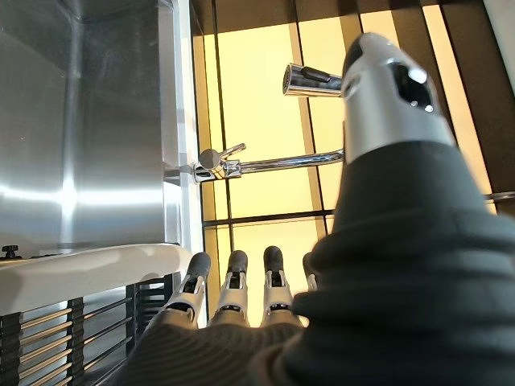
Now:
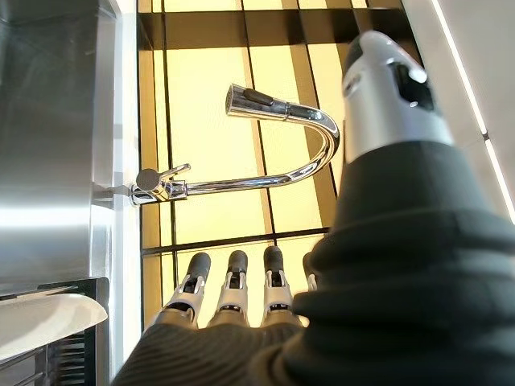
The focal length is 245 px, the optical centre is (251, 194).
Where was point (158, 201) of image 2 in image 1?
[215, 179]
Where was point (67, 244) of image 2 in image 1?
[146, 217]
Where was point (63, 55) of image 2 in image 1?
[130, 48]
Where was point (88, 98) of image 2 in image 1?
[155, 86]
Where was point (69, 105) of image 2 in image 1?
[139, 94]
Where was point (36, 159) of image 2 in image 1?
[116, 144]
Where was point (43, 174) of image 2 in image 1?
[123, 157]
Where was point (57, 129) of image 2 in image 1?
[131, 117]
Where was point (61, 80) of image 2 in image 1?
[131, 71]
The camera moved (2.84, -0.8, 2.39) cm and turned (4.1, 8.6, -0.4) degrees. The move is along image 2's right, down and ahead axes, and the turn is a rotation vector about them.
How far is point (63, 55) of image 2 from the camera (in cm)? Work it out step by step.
Same point in image 1: (130, 48)
Lens distortion: small
Corrected for the turn = (130, 48) rotated by (-4.1, -8.6, 0.4) degrees = (88, 58)
Disparity in x = 88 − 63 = 25 px
Pixels from centre = 88 − 251 = -163 px
Depth = (focal length × move right − pixels from centre × move ahead) ÷ disparity = (245 × 2.84 − (-163) × 2.39) ÷ 25 = (695.8 − (-389.57)) ÷ 25 = 1085.37 ÷ 25 = 43.4 cm
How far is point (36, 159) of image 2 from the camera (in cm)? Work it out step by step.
Same point in image 1: (116, 144)
Lens distortion: small
Corrected for the turn = (116, 144) rotated by (-4.1, -8.6, 0.4) degrees = (66, 157)
Disparity in x = 66 − 36 = 30 px
Pixels from centre = 66 − 251 = -185 px
Depth = (focal length × move right − pixels from centre × move ahead) ÷ disparity = (245 × 2.84 − (-185) × 2.39) ÷ 30 = (695.8 − (-442.15)) ÷ 30 = 1137.95 ÷ 30 = 37.9 cm
